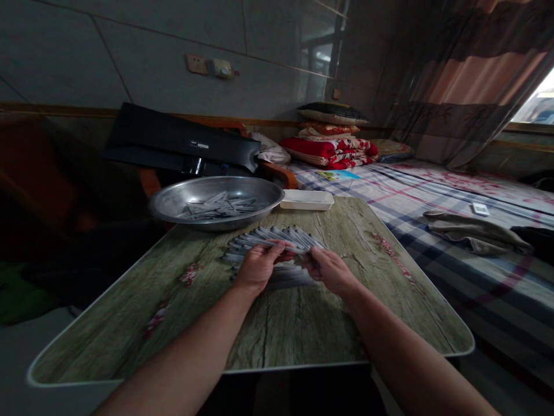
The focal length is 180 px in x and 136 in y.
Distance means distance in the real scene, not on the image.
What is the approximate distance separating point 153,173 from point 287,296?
0.913 meters

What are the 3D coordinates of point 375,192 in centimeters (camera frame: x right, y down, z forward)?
(53.8, -10.9, 88.2)

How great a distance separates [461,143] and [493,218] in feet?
4.565

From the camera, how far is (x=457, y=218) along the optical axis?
574 millimetres

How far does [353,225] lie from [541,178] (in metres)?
2.021

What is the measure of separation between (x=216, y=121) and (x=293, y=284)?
50.85 inches

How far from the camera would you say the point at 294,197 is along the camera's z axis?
29.53 inches

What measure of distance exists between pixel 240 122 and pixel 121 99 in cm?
55.5

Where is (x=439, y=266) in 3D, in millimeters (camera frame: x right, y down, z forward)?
(530, 256, 497)

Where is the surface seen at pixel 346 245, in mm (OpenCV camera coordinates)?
(206, 143, 494)

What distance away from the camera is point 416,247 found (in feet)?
1.787

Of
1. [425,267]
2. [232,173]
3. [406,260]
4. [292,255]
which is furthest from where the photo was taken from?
[232,173]

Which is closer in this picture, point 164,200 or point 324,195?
point 164,200

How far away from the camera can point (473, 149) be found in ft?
4.312

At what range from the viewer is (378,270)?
0.406 m

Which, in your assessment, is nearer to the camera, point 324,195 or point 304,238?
point 304,238

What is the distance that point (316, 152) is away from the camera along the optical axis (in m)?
1.135

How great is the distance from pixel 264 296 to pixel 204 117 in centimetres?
128.6

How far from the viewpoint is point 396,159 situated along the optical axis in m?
1.601

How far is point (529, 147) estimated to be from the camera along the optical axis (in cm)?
107.0

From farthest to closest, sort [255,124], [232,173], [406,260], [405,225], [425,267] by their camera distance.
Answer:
[255,124] → [232,173] → [405,225] → [425,267] → [406,260]

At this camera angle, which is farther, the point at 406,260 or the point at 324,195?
the point at 324,195

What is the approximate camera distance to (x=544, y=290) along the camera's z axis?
0.344 meters
